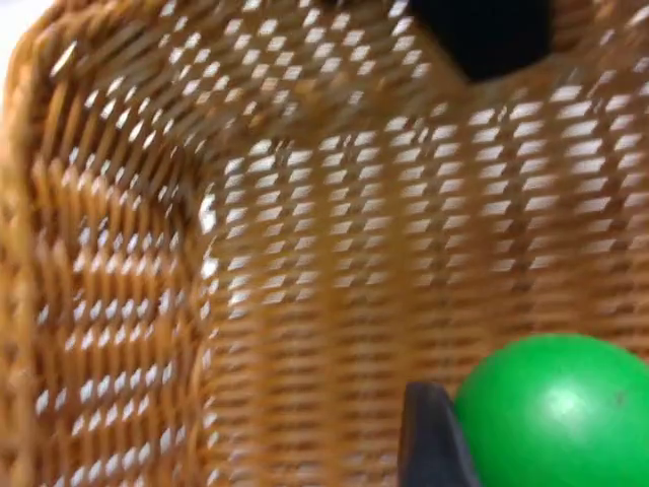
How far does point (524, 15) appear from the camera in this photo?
14.4 centimetres

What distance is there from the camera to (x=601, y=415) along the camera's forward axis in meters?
0.090

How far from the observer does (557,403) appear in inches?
3.64

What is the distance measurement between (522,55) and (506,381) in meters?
0.091

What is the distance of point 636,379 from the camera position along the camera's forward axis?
0.315 feet

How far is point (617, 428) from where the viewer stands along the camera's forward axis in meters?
0.089

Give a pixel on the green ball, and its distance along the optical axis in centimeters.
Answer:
(558, 411), 9.2 centimeters

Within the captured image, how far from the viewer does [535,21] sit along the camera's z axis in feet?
0.477

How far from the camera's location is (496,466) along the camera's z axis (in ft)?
0.304

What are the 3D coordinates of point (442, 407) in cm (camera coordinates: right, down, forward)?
(2.0, 2.5, 10.5)

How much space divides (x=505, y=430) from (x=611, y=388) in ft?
0.056

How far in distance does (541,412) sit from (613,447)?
0.010m

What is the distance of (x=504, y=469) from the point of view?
0.092 meters

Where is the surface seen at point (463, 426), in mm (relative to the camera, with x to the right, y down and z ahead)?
(23, 27, 100)
